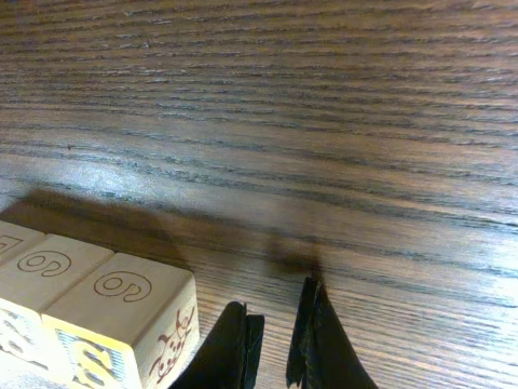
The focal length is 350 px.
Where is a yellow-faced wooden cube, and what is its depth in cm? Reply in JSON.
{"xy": [122, 320], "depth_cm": 9.1}
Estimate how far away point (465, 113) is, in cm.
6.8
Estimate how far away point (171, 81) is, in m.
0.089
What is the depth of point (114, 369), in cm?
9.3
